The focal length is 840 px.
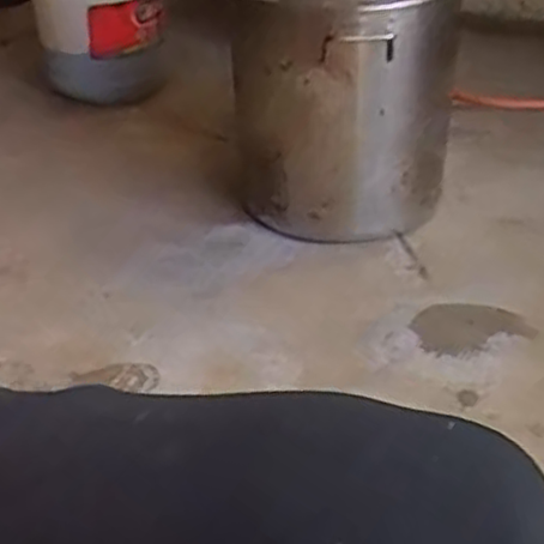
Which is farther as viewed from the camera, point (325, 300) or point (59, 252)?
point (59, 252)

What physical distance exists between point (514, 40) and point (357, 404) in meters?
1.909

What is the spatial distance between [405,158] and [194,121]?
0.537m

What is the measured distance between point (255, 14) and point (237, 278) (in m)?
0.351

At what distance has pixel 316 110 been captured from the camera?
3.599 ft

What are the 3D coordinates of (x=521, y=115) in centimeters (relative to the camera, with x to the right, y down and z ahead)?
(51.8, -32.4, 175.6)

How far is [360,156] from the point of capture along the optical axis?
44.58 inches

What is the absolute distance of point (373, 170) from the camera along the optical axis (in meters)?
1.147

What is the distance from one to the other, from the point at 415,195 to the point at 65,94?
0.716m

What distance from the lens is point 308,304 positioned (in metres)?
1.104

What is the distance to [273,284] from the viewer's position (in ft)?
3.659

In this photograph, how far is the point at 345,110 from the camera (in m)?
1.092

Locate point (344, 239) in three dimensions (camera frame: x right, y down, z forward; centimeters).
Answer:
(10.4, -4.7, 121.3)

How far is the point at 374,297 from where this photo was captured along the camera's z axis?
1130 millimetres

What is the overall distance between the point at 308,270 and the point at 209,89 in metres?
0.572

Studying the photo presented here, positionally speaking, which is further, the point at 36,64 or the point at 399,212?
the point at 36,64

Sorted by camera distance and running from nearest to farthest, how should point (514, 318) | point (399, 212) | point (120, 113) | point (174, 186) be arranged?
point (514, 318) < point (399, 212) < point (174, 186) < point (120, 113)

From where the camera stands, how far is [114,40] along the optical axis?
148.4 cm

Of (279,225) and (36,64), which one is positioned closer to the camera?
(279,225)

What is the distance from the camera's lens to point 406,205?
1.225m

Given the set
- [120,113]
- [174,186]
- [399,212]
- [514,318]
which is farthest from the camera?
[120,113]

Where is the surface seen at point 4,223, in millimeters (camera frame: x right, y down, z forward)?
(-410, -74, 1296)

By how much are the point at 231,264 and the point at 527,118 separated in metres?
0.906
